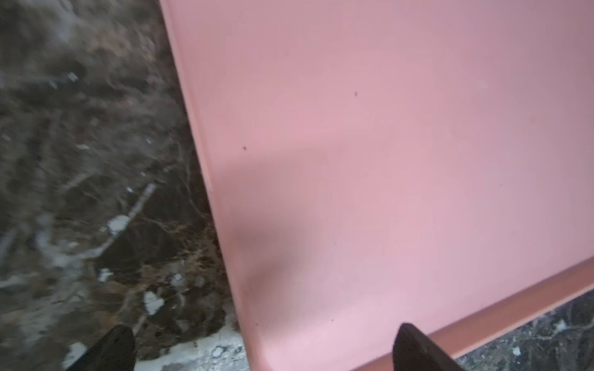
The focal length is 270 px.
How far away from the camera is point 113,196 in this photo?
12.1 cm

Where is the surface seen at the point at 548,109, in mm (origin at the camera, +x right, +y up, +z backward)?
(171, 49, -213)

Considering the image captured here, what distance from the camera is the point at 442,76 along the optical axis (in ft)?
0.61

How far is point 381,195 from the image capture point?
16.5cm

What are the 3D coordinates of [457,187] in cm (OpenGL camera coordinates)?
(9.7, -0.1, -18.3)

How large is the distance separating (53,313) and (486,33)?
0.29 m

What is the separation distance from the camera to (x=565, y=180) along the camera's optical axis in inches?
8.38

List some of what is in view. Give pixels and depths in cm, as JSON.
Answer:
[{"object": "tray", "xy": [422, 113], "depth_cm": 17.9}]

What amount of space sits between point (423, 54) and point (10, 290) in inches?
9.81

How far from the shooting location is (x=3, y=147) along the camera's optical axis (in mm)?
107

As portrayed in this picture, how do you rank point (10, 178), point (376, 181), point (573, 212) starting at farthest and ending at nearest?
point (573, 212), point (376, 181), point (10, 178)

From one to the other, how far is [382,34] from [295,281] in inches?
5.73

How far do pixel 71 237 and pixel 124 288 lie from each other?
0.03 metres

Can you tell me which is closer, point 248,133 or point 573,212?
point 248,133

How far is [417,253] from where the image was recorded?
0.17 meters

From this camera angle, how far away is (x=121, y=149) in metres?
0.12

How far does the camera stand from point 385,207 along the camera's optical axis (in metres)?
0.17

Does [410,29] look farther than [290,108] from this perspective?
Yes
